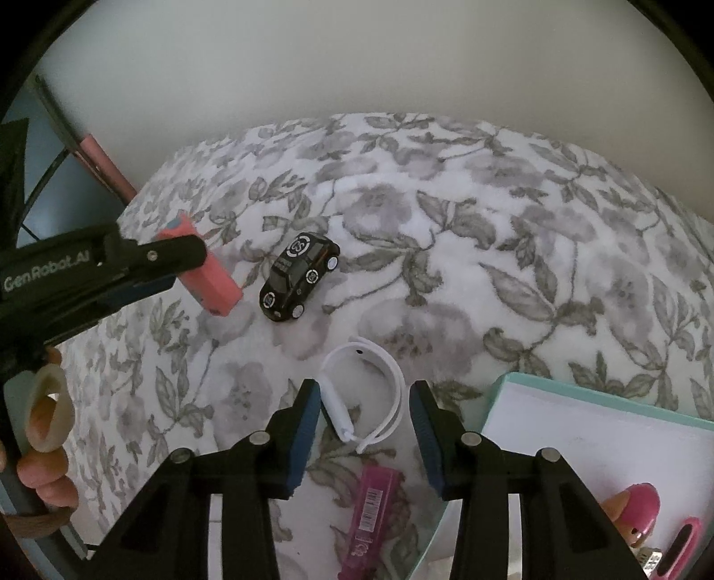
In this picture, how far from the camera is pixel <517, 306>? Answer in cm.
About 15.5cm.
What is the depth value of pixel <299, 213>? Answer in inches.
About 9.5in.
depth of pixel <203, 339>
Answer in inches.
About 8.2in.
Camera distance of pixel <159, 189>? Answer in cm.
About 43.0cm.
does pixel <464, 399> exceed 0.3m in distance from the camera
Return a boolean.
False
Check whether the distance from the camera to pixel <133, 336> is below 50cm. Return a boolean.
True
